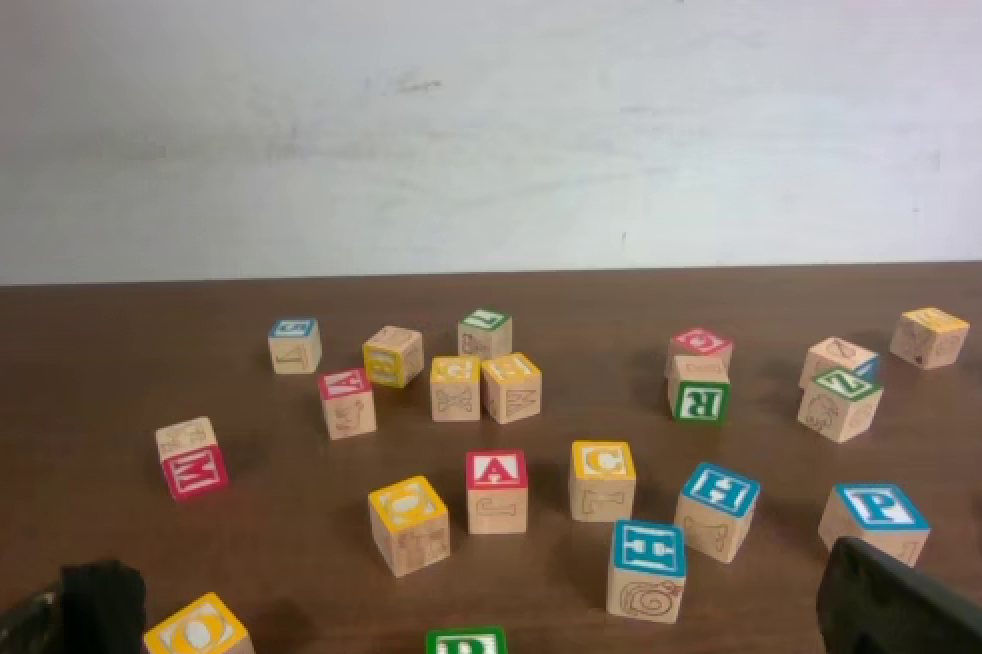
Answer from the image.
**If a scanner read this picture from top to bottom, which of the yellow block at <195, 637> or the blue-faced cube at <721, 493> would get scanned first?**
the blue-faced cube

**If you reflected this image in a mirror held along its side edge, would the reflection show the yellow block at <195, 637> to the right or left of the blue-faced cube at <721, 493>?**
right

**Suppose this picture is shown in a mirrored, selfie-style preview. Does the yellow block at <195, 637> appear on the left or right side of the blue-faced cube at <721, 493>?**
right

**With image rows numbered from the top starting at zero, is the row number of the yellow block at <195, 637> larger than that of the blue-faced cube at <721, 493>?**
yes

